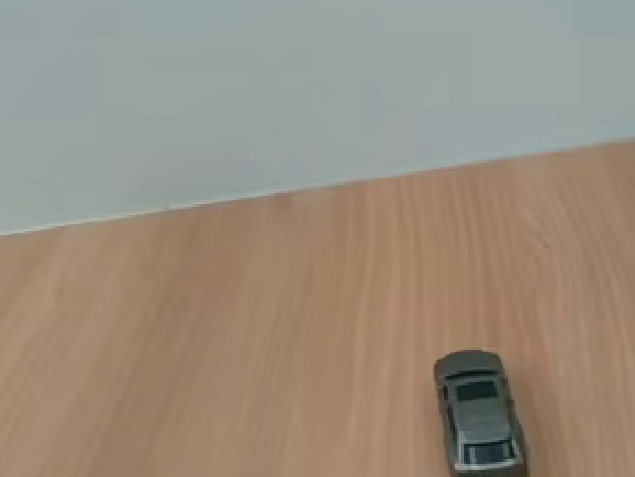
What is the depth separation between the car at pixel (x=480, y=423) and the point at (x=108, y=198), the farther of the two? 24.0 cm
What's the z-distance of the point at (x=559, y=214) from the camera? 41.5 cm
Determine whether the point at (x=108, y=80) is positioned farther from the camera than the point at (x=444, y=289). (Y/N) Y
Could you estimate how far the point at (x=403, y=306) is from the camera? 38.0 cm
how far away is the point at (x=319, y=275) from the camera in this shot 41.7 cm
